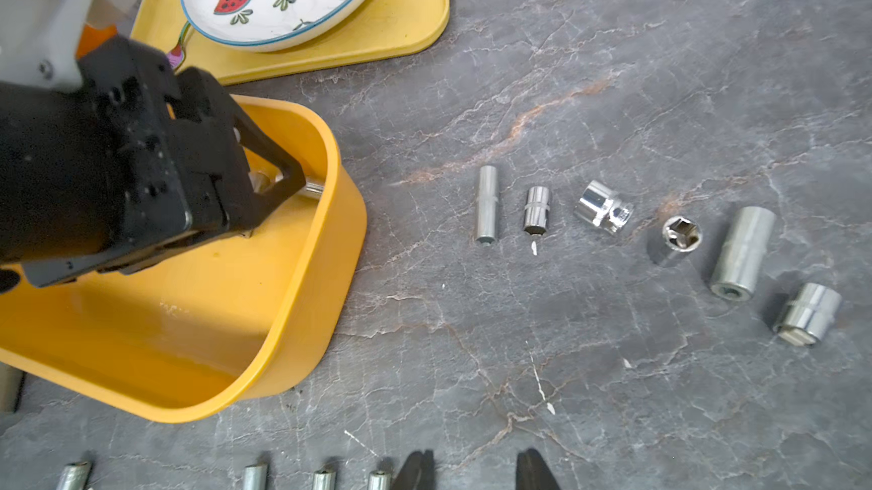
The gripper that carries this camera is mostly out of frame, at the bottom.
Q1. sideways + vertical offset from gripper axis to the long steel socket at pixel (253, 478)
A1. 5.0 inches to the left, then 3.8 inches down

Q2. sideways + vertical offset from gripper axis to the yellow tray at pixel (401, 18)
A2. 2.5 inches to the left, then 5.6 inches up

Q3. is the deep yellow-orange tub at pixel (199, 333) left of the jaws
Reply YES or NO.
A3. YES

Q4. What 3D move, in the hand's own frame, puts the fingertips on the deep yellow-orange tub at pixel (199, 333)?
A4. 7.4 inches to the left, then 1.9 inches down, then 5.0 inches forward

